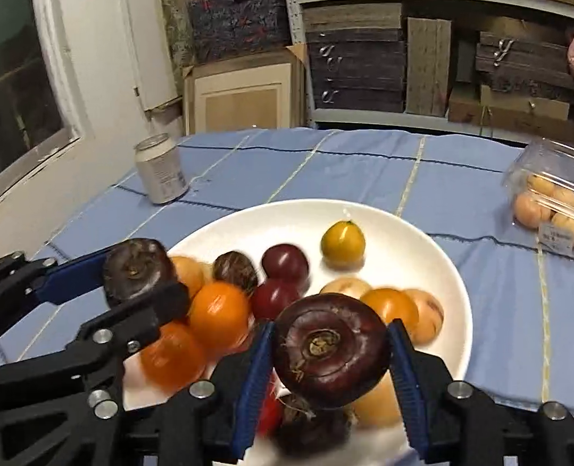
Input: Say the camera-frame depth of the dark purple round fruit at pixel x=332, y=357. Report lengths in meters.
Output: 0.100 meters
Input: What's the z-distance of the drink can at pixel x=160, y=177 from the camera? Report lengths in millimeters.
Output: 428 millimeters
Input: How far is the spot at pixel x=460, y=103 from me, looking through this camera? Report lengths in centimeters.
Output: 101.4 centimeters
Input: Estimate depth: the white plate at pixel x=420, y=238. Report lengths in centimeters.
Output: 24.6 centimeters
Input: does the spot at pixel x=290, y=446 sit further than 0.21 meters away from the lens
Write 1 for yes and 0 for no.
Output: 0
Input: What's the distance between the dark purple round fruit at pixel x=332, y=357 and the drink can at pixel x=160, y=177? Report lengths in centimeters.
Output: 39.7 centimeters
